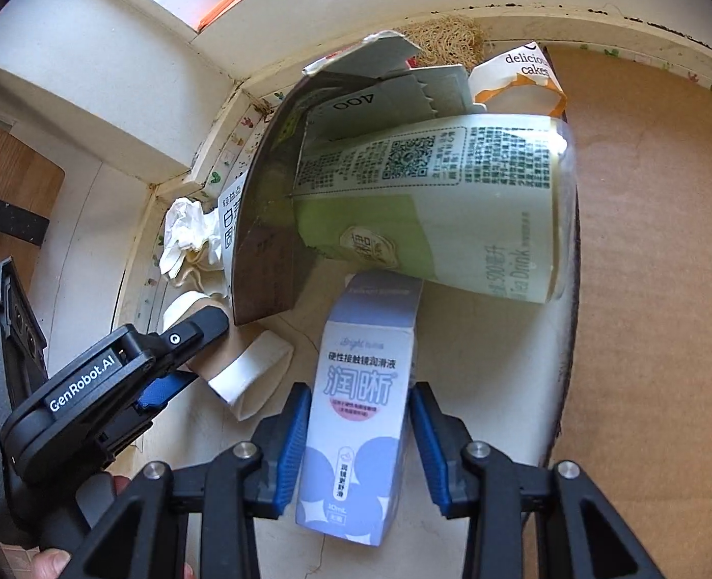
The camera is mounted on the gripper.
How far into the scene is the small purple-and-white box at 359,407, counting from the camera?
Roughly 10.2cm
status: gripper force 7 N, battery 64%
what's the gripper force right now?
the gripper force is 7 N.
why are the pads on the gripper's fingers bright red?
they aren't red, the pads are blue.
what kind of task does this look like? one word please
sorting
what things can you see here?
a purple and white box, a green drink package, a crumpled white tissue, a cardboard tube, an orange and white wrapper, some cardboard and black gripper parts.
